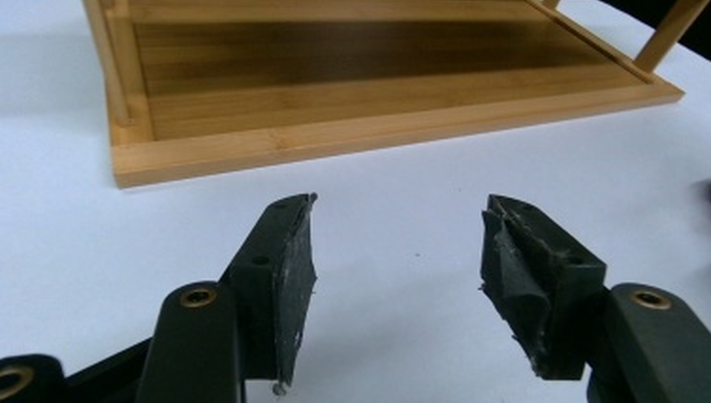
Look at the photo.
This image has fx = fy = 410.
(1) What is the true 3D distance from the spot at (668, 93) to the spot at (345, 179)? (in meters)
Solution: 0.337m
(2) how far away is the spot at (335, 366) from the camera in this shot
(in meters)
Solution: 0.156m
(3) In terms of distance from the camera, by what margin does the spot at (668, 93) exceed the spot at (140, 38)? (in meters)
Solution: 0.087m
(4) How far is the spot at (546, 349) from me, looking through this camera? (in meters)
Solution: 0.077m
